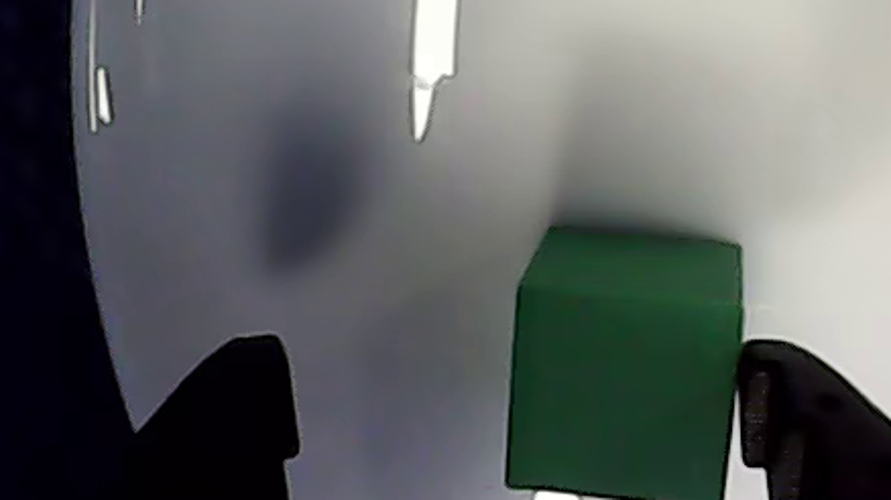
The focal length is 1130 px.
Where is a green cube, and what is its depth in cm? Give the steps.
Position in the image: (625, 316)
Endpoints: (513, 354), (732, 377)
Apparent size = √((732 − 513)² + (377 − 354)²) = 220 px
Actual size ≈ 1.9 cm
Distance = focal length × actual size ÷ apparent size = 1130 × 1.9 ÷ 220 = 9.8 cm
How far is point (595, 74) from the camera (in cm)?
11.0
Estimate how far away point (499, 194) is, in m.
0.11
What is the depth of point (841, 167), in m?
0.11
